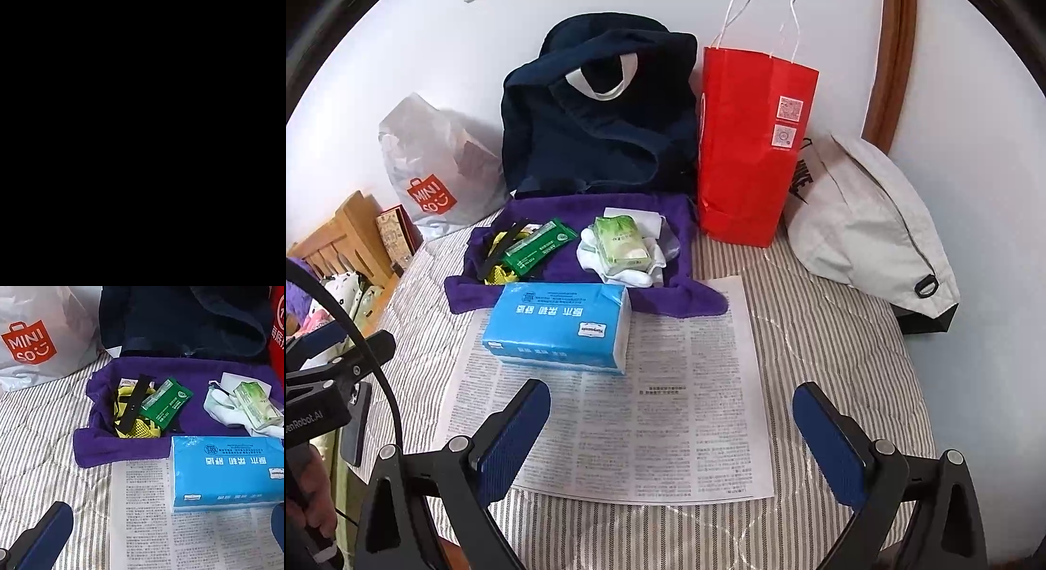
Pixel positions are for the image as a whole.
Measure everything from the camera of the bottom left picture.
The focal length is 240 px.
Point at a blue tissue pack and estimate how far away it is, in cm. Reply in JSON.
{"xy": [231, 473], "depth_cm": 27.3}
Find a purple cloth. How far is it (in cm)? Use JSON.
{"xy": [196, 414], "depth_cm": 40.5}
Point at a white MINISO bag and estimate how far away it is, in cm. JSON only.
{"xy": [28, 317], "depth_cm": 30.1}
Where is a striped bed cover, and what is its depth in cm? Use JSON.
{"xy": [28, 445], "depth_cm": 35.2}
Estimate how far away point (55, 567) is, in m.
0.234
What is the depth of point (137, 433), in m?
0.346
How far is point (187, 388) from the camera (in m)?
0.449
